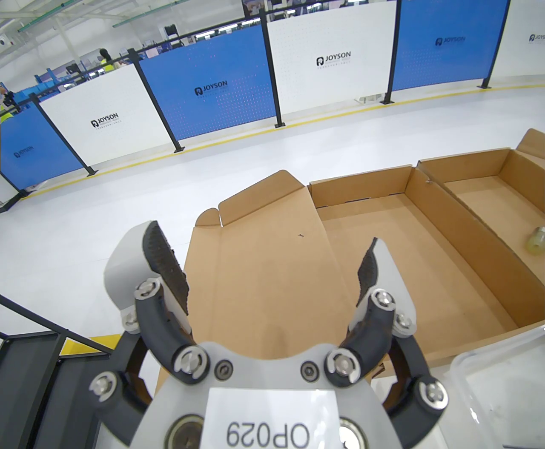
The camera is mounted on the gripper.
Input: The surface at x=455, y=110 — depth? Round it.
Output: 2.13 m
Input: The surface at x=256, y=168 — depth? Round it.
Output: 2.00 m
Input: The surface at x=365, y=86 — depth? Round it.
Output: 2.47 m
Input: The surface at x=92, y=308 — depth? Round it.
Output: 1.23 m
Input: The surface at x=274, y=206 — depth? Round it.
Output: 0.41 m
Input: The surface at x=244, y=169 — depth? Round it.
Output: 2.03 m
